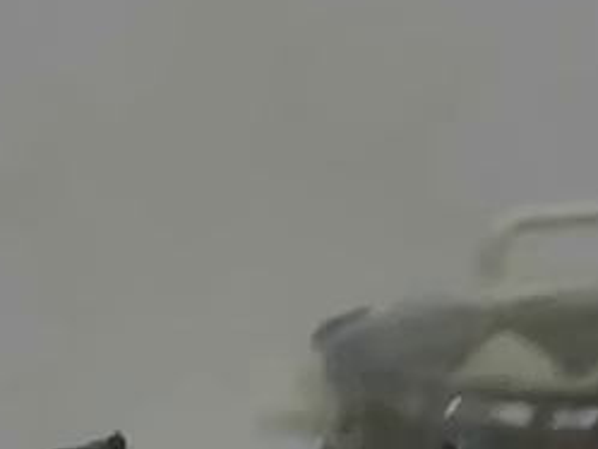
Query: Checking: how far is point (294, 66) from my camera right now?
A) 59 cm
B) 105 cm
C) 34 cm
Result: A
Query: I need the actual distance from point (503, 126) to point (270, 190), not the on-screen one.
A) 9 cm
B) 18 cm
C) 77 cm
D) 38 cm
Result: B
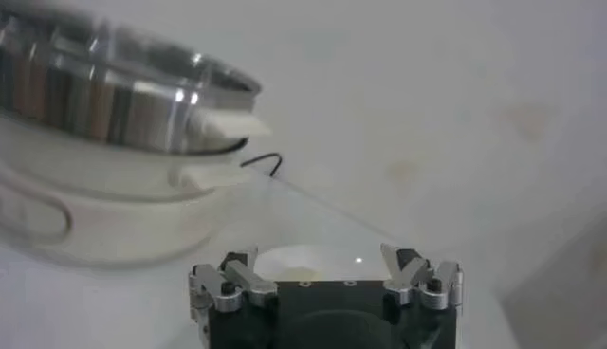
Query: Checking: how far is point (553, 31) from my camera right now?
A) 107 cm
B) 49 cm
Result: B
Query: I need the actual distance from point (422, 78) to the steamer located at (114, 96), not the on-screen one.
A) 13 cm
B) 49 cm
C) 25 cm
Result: B
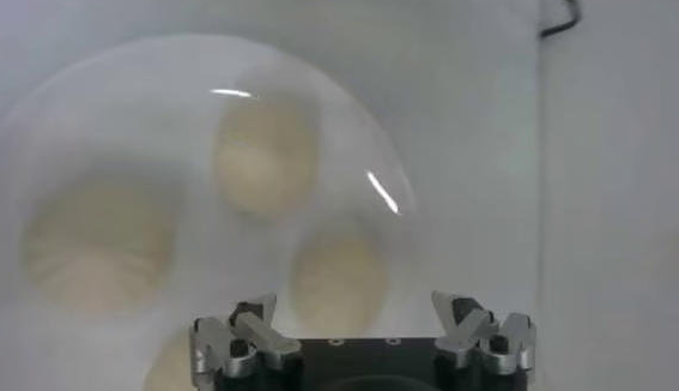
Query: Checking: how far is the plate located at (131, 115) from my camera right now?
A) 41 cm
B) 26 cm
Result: B
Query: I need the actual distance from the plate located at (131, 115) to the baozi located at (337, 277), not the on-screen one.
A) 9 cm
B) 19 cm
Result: B
